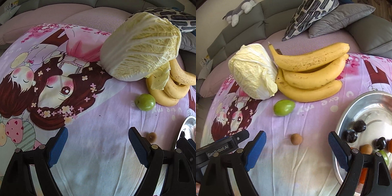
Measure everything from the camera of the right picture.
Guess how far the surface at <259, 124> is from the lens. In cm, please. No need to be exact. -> Roughly 24 centimeters
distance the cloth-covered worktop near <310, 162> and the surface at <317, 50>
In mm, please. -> Roughly 239 millimeters
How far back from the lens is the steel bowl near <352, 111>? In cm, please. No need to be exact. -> Roughly 16 centimeters
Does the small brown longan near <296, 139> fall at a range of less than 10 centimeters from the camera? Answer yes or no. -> No
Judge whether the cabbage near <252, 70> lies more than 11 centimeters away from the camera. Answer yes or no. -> Yes
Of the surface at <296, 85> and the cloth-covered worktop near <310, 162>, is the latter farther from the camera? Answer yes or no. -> No
